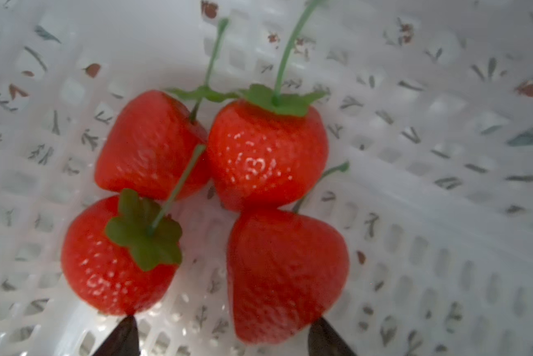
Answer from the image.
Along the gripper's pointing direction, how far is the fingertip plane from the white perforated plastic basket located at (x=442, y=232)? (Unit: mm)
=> Close to 27 mm.
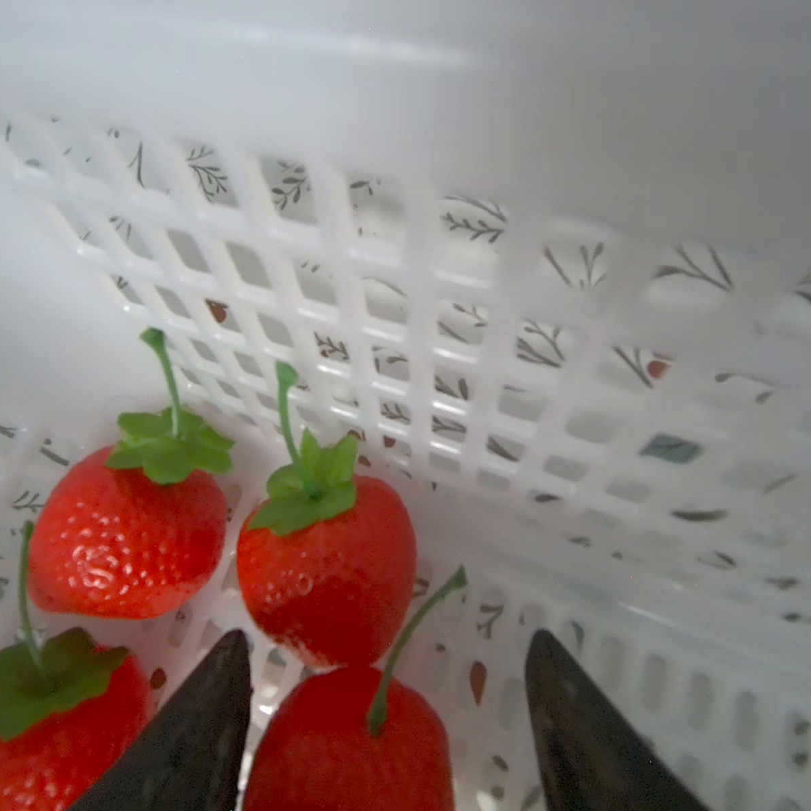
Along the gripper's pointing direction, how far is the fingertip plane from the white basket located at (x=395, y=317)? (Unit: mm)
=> Close to 11 mm.
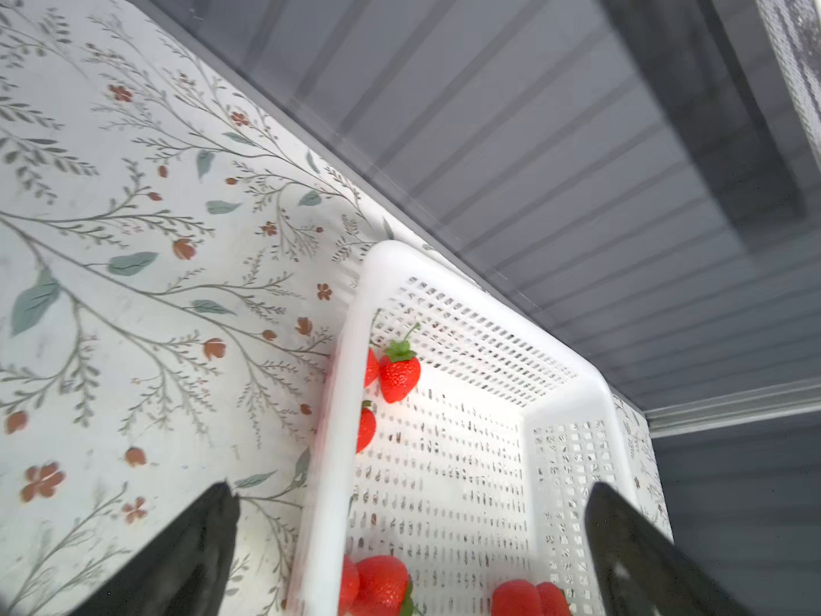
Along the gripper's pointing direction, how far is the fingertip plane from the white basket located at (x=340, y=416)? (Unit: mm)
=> Close to 89 mm.
